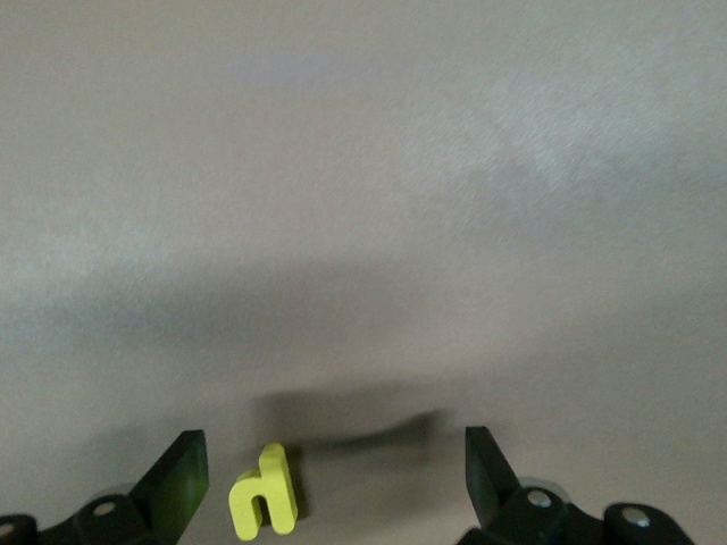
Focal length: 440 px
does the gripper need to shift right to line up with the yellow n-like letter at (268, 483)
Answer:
No
